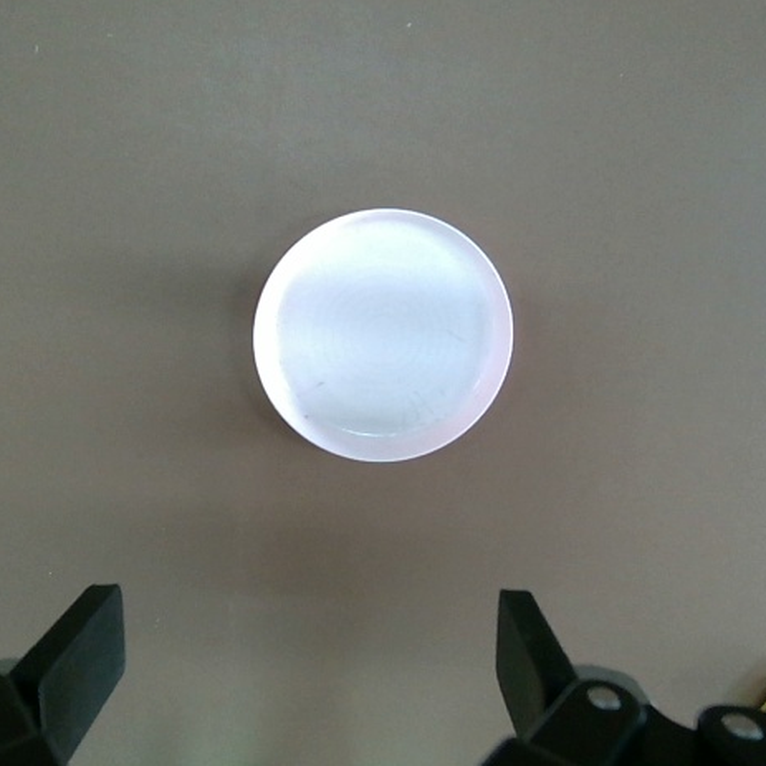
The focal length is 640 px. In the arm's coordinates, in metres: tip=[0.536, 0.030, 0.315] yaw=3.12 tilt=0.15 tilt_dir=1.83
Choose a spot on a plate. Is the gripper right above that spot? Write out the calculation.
Plate: at (384, 311)
Spot straight below the gripper: (321, 344)
Gap right in the image ≈ 0.046 m
Gap up in the image ≈ 0.023 m
Image right, in the arm's axes = (cos(yaw), sin(yaw)) = (cos(3.12), sin(3.12)) = (-1.000, 0.022)
Image up, in the arm's axes = (-sin(yaw), cos(yaw)) = (-0.022, -1.000)
Move = gap right × image right + gap up × image up = 0.046 × (-1.000, 0.022) + 0.023 × (-0.022, -1.000) = (-0.047, -0.022) m
New position = tip + move = (0.536, 0.030) + (-0.047, -0.022) = (0.489, 0.008) m
Distance to move = √((-0.047)² + (-0.022)²) = 0.052 m
Lined up (within 0.02 m)? 0.052 ≥ 0.02, so no
